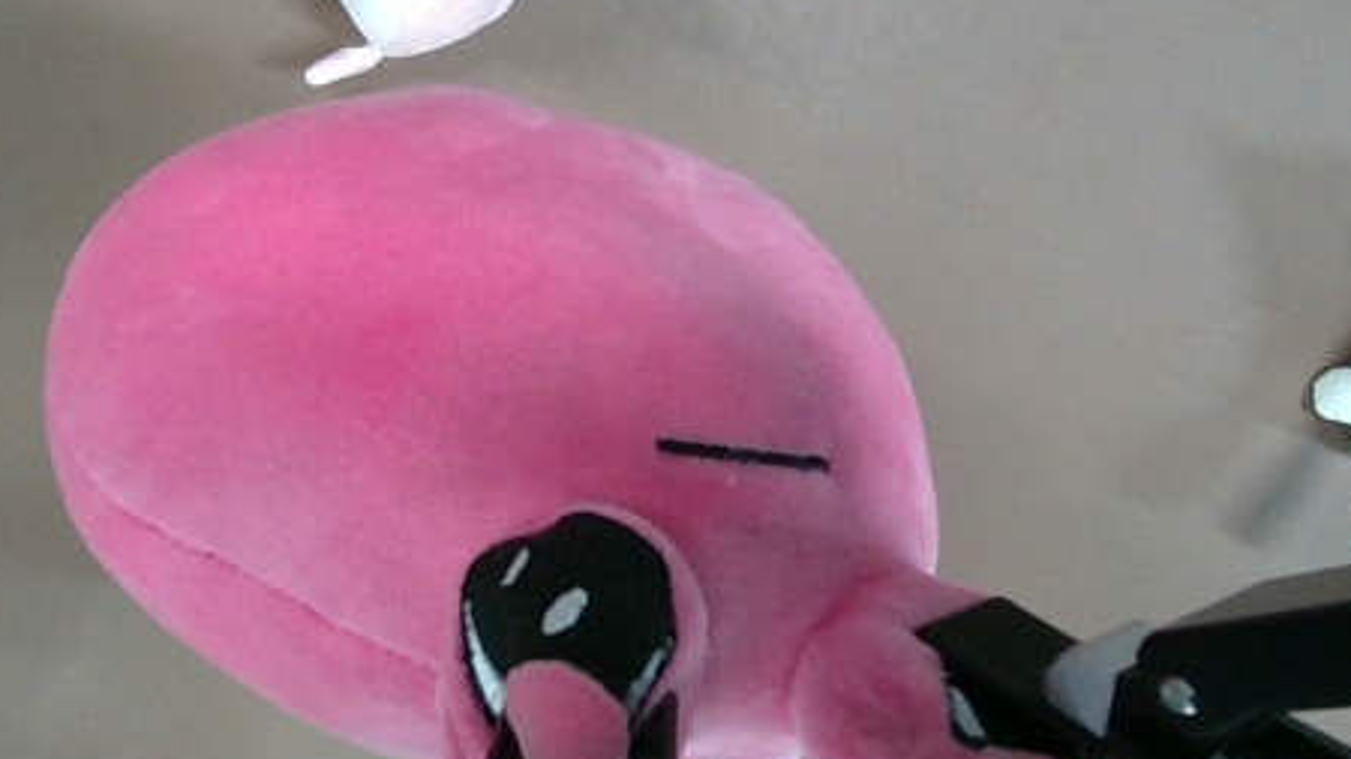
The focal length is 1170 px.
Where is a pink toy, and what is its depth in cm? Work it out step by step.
Pixel: (466, 409)
Opposite edges: (260, 689), (904, 381)
Apparent size = √((904 − 260)² + (689 − 381)²) = 714 px
Physical size ≈ 12.3 cm
Distance = focal length × physical size / apparent size = 1170 × 12.3 / 714 = 20.2 cm
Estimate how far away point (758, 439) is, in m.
0.191
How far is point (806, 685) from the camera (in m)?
0.180
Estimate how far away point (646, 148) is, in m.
0.225
